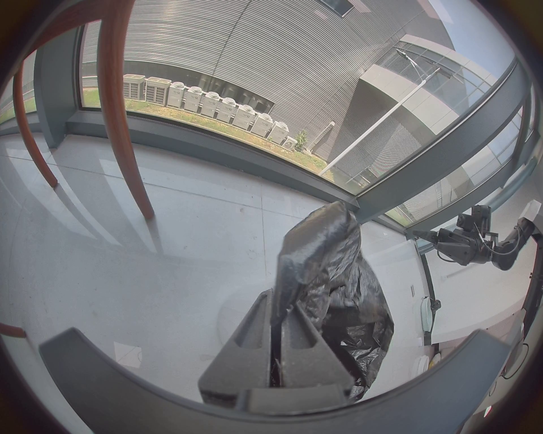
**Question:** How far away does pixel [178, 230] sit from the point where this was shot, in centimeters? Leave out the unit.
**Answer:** 31.4

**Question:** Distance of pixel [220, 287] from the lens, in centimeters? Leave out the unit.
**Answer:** 30.8

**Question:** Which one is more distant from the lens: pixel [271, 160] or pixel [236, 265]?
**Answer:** pixel [271, 160]

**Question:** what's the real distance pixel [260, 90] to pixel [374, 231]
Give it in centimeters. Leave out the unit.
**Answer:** 107.5

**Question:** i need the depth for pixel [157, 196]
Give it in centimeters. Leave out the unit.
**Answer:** 31.7

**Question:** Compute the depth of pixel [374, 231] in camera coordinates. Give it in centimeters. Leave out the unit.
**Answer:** 92.4

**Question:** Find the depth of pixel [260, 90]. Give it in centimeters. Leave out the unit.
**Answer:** 34.4

